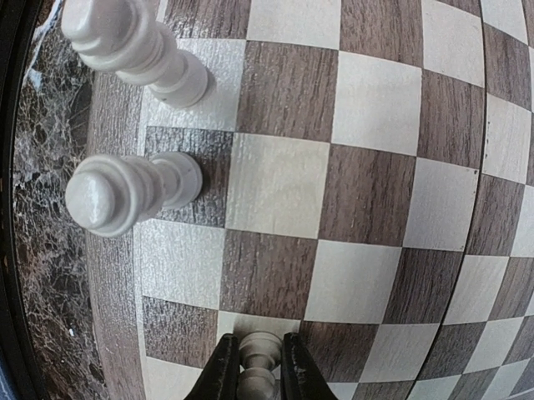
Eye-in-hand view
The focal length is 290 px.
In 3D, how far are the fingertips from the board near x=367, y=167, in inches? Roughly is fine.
3 inches
